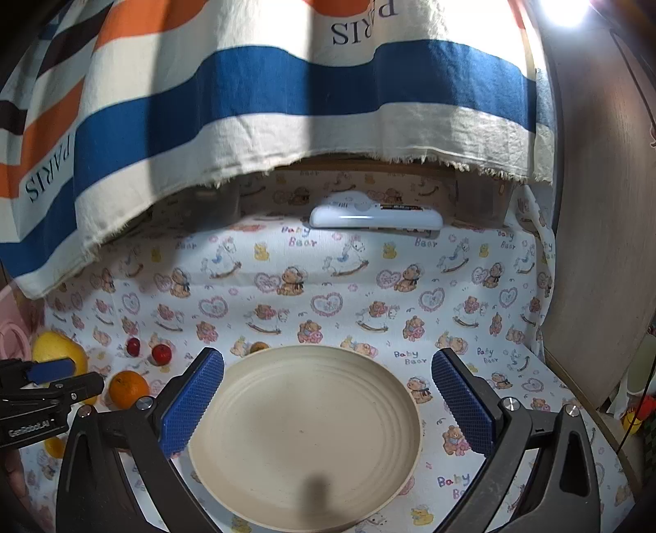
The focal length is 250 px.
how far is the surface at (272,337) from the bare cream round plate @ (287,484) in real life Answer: It comes to 17.9 cm.
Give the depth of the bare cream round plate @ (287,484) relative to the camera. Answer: Close to 14.1 cm.
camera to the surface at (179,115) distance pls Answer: Close to 16.2 cm.
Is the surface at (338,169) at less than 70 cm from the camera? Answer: Yes.
